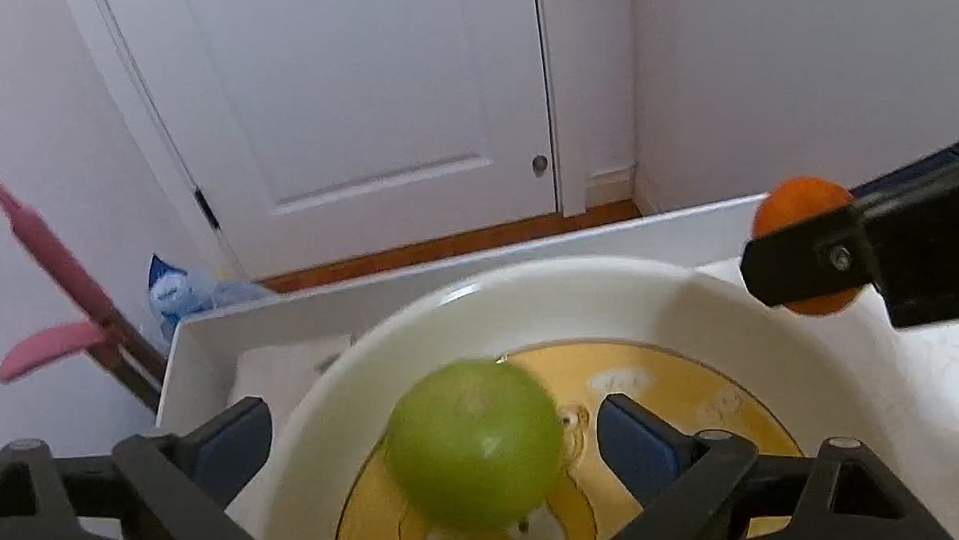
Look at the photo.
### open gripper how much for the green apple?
Approximately 0.051 m.

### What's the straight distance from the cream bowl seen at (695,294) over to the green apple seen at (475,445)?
Approximately 0.101 m.

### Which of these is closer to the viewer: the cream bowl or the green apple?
The green apple.

